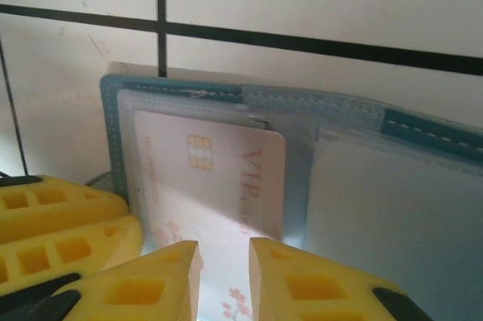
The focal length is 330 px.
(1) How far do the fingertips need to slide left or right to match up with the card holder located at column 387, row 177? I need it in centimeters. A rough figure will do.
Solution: right by 4 cm
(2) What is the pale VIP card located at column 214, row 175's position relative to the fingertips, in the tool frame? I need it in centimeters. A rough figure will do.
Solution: left by 0 cm, then up by 1 cm, then forward by 2 cm
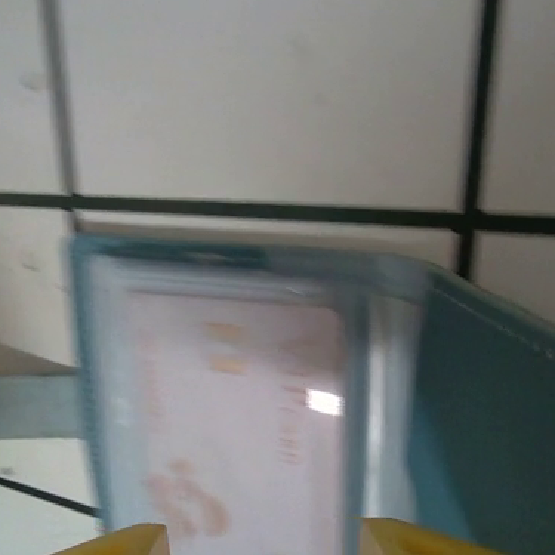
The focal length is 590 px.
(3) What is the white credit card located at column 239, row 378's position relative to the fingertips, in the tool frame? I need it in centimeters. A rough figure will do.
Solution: left by 0 cm, then up by 0 cm, then forward by 5 cm
